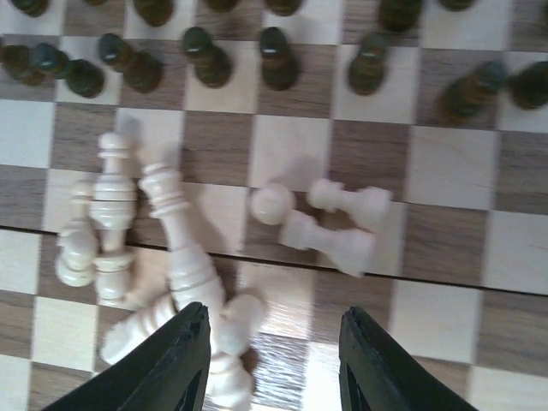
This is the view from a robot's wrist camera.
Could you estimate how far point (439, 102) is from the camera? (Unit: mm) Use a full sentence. The depth of point (439, 102) is 125 mm.
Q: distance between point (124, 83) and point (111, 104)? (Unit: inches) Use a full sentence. Taking depth into account, point (124, 83) and point (111, 104) are 0.4 in apart.
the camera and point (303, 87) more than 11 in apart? no
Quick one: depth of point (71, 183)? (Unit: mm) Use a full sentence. Seen from the camera, point (71, 183) lies at a depth of 147 mm.
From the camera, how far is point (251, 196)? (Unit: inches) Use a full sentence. Point (251, 196) sits 5.3 in from the camera.
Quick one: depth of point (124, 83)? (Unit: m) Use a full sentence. Relative to the camera, point (124, 83) sits at a depth of 0.144 m.
